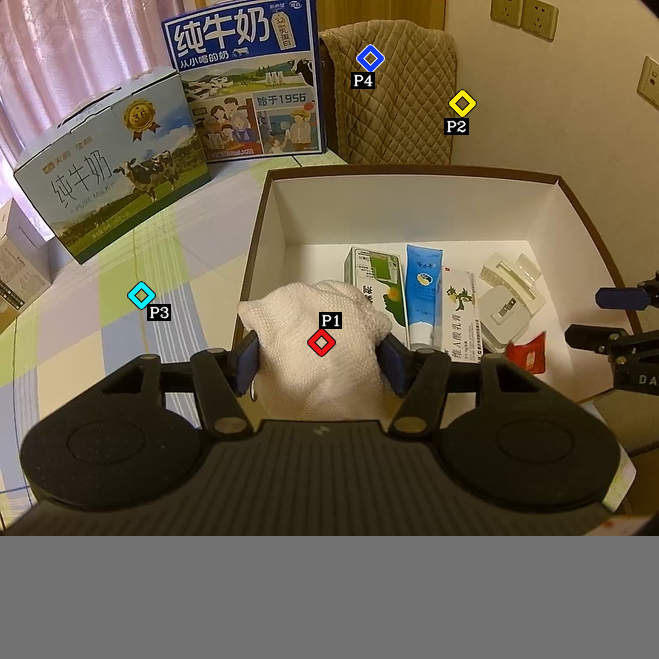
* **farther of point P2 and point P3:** point P2
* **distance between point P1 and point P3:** 33.2 cm
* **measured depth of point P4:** 52.4 cm
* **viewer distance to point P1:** 12.3 cm
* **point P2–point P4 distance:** 34.6 cm
